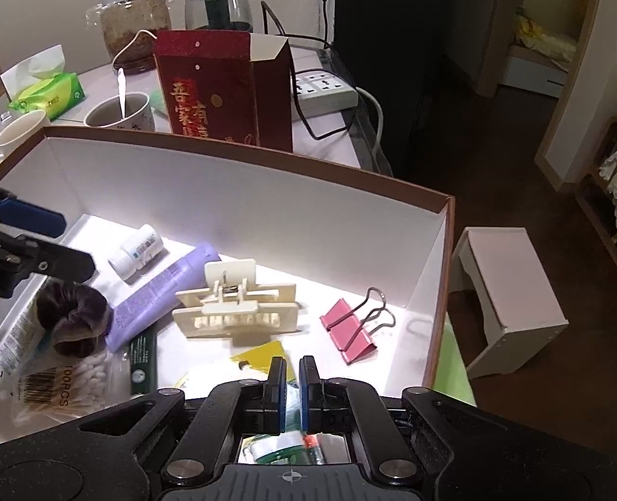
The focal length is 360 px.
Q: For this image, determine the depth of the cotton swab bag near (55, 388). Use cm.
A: 19.2
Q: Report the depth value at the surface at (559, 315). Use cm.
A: 76.0
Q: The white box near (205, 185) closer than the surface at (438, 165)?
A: Yes
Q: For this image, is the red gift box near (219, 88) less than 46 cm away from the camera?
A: Yes
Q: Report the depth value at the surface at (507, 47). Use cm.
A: 205.7
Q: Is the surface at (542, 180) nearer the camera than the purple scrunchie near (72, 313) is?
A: No
